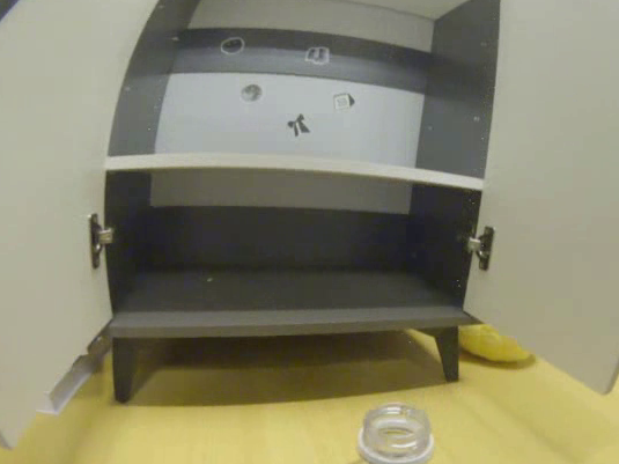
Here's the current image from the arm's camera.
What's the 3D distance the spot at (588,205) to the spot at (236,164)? 36.0 cm.
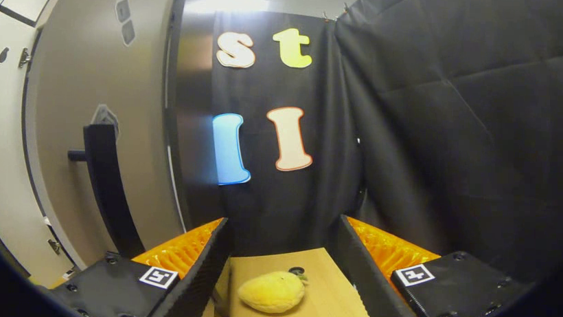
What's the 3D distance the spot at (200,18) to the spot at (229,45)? 52.8 cm.
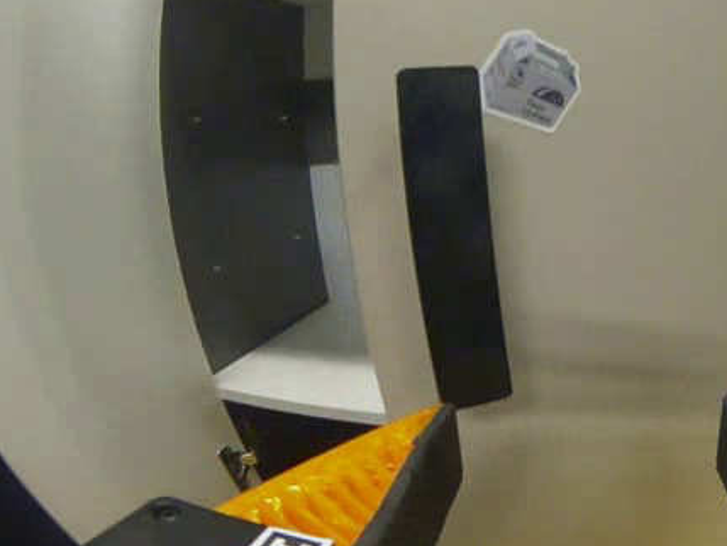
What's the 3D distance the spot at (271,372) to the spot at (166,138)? 30.2 cm.
